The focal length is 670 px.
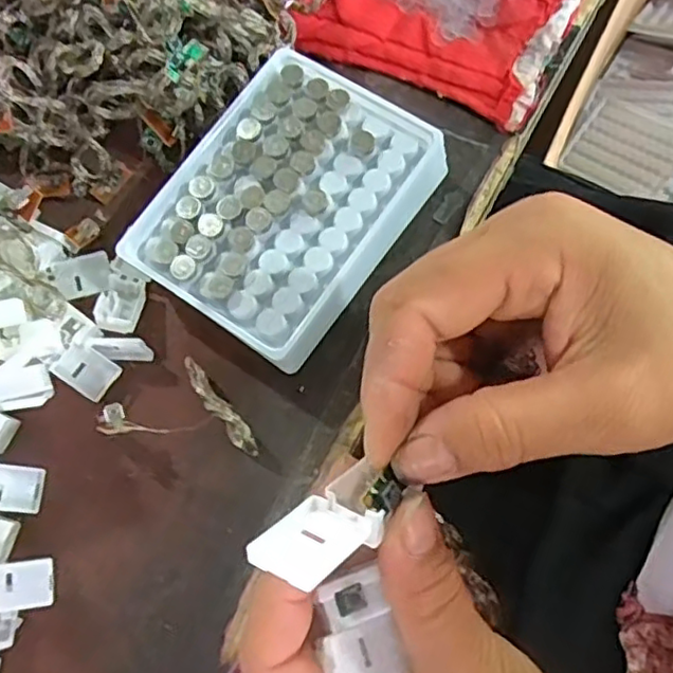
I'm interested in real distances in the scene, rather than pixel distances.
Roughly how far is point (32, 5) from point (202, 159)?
97 mm

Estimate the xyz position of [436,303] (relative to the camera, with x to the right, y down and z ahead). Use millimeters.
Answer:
(26, -9, 173)

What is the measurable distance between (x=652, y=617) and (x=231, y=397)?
0.771 feet

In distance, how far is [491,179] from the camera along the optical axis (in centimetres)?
33.6

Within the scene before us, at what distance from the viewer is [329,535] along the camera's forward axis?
0.169m

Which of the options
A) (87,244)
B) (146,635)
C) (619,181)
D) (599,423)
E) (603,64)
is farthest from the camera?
(603,64)

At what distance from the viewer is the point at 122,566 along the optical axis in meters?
0.295

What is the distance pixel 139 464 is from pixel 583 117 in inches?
27.28

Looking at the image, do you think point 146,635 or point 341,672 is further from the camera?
point 146,635

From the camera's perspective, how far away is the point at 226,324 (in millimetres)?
290

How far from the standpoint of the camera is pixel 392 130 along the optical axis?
314 millimetres

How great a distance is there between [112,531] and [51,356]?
8.5 cm

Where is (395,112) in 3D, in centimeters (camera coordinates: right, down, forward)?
(2.7, -10.4, 31.2)

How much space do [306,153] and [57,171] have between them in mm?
134

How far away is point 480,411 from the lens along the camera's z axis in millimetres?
175

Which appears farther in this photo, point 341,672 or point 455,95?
point 455,95

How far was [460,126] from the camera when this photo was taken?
1.136 feet

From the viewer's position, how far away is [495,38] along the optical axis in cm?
35.2

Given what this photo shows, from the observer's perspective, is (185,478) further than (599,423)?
Yes

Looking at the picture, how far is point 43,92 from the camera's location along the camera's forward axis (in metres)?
0.317

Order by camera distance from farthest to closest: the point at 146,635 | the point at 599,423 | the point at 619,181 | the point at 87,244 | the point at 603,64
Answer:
the point at 603,64 → the point at 619,181 → the point at 87,244 → the point at 146,635 → the point at 599,423

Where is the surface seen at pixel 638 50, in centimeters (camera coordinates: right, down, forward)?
(36.5, -34.6, 81.0)
